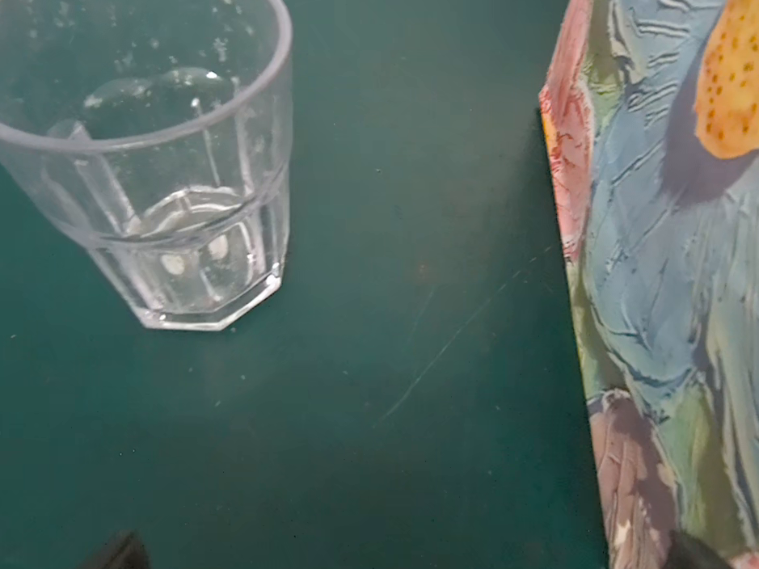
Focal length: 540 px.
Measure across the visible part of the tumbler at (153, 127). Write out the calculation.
Real span ≈ 8.1 cm
Edges: (47, 217), (288, 15)
Span in pixels = √((288 - 47)² + (217 - 15)²) = 314 px
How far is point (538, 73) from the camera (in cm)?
29.3
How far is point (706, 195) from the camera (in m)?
0.117
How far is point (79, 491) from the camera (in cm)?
15.9
